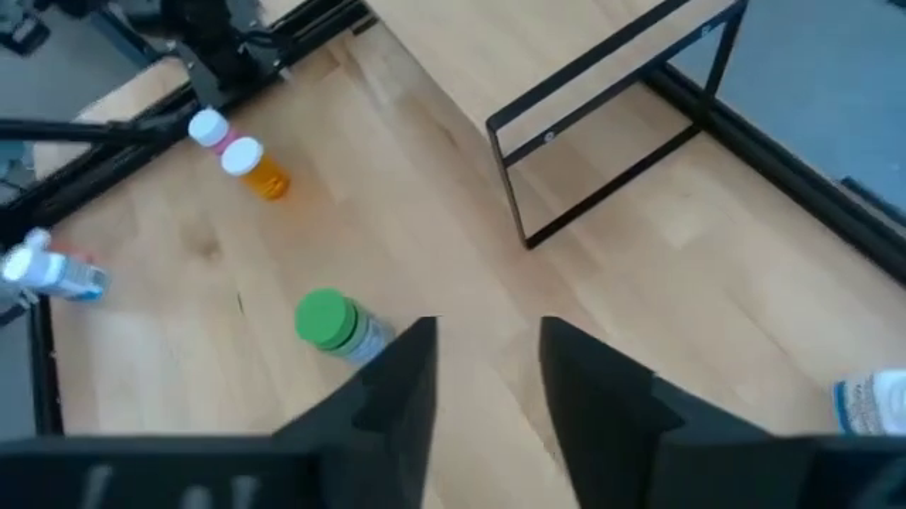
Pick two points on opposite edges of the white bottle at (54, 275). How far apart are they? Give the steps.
Physical size: about 4.9 cm
Endpoints: (49, 295), (60, 254)
Size in the image = sqrt((60 - 49)^2 + (295 - 254)^2) = 42 px
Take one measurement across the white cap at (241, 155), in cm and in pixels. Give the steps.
Physical size: about 4.5 cm
Endpoints: (226, 171), (256, 141)
Size in the image = sqrt((256 - 226)^2 + (171 - 141)^2) = 42 px
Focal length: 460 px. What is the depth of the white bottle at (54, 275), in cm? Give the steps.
Distance = focal length * physical size / size in the image = 460 * 4.9 / 42 = 53.7 cm
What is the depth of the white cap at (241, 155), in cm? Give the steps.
Distance = focal length * physical size / size in the image = 460 * 4.5 / 42 = 49.3 cm
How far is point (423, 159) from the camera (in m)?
0.501
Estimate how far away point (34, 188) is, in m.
0.626
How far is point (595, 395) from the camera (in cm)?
7.0
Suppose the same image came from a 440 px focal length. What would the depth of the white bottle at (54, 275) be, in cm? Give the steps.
Distance = focal length * physical size / size in the image = 440 * 4.9 / 42 = 51.3 cm
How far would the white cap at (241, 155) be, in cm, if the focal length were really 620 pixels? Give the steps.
Distance = focal length * physical size / size in the image = 620 * 4.5 / 42 = 66.4 cm
